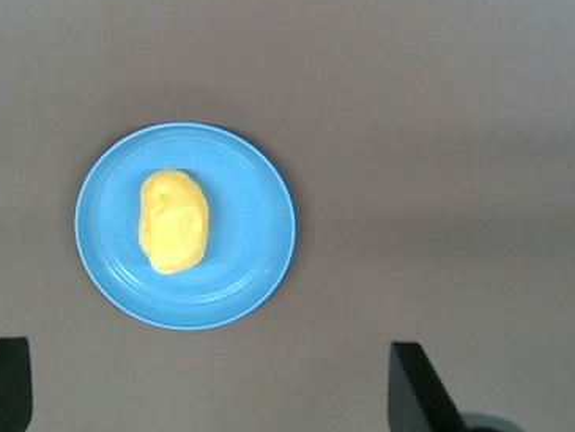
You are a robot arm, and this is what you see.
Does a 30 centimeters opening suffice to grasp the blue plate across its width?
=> yep
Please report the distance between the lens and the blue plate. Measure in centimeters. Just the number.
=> 56.1
